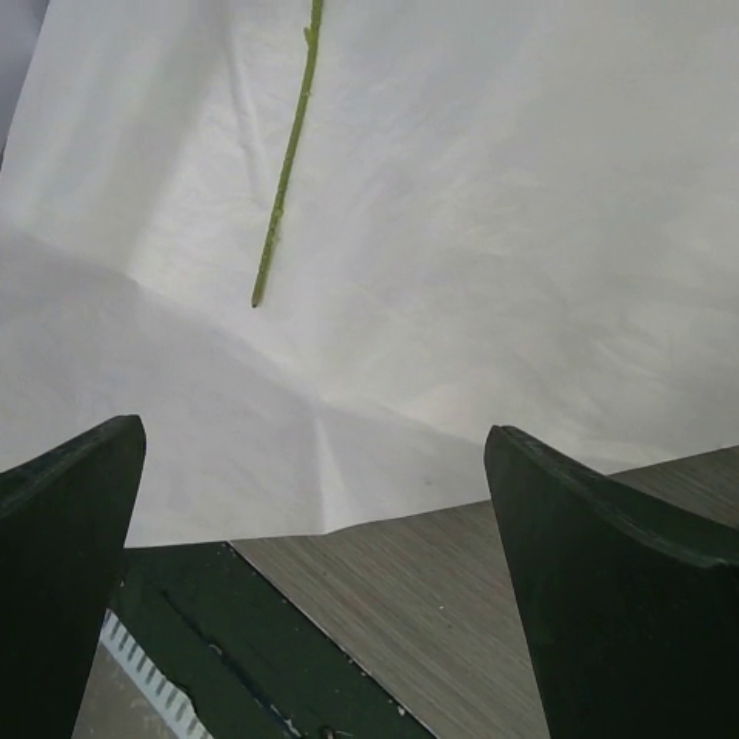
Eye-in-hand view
> What's the horizontal offset of the paper at [547, 222] from the tool tip in this view? No need to be exact.
12 centimetres right
> What's the distance from the claw tips to the stem? No need to be exact.
34 centimetres
> what is distance of the paper at [547, 222] to the camera
No need to be exact.
30 centimetres
